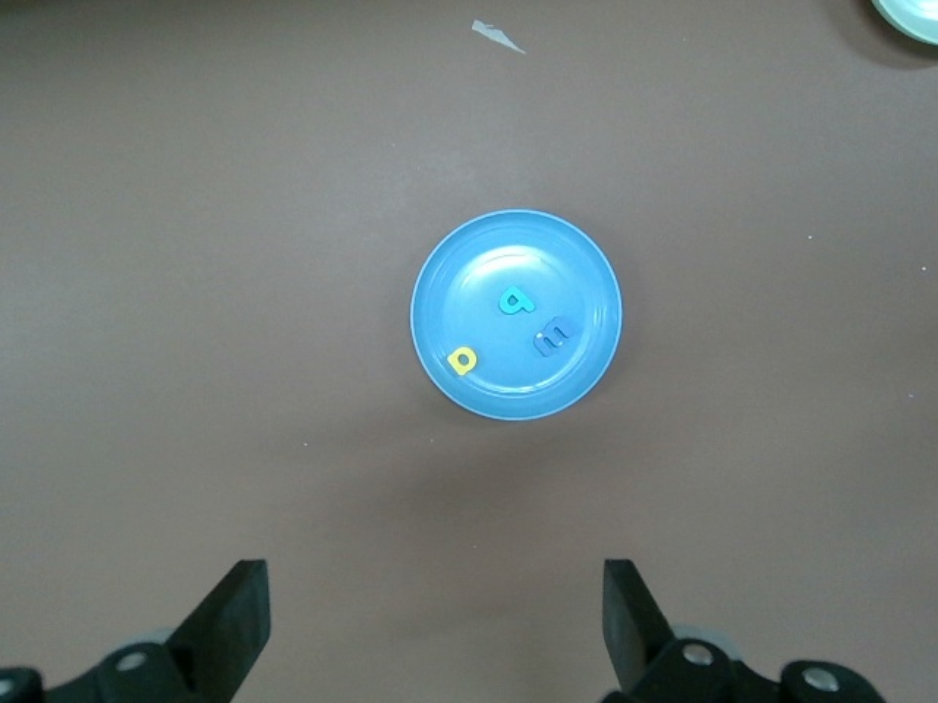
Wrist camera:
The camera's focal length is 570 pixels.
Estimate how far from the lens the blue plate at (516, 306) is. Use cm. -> The blue plate at (516, 306) sits about 54.5 centimeters away.
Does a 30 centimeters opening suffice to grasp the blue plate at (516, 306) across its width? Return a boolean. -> True
